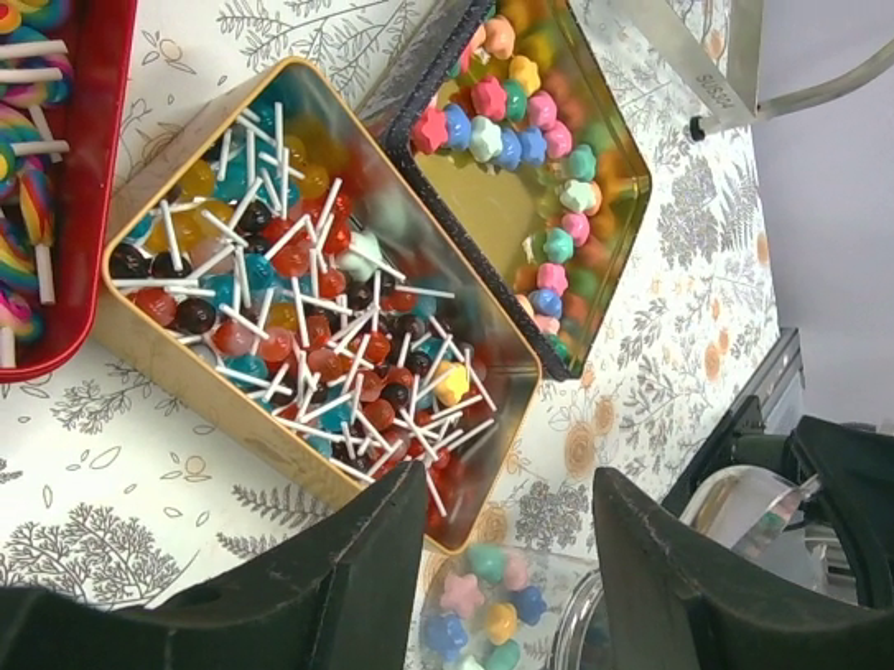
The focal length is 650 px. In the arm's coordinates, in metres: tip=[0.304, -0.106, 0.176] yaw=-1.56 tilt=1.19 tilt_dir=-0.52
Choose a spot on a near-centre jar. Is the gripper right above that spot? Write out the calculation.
Near-centre jar: at (494, 626)
Where the gripper would land: (185, 459)
Error right in the image ≈ 0.133 m
Error up in the image ≈ -0.084 m
Image right, in the arm's axes = (cos(yaw), sin(yaw)) = (cos(-1.56), sin(-1.56)) = (0.011, -1.000)
Image up, in the arm's axes = (-sin(yaw), cos(yaw)) = (1.000, 0.011)
Move = error right · image right + error up · image up = 0.133 · (0.011, -1.000) + (-0.084) · (1.000, 0.011) = (-0.083, -0.134) m
Goal = tip + move = (0.304, -0.106) + (-0.083, -0.134) = (0.221, -0.240) m
Distance to move = √((-0.083)² + (-0.134)²) = 0.158 m
Lined up (within 0.02 m)? 0.158 ≥ 0.02, so no
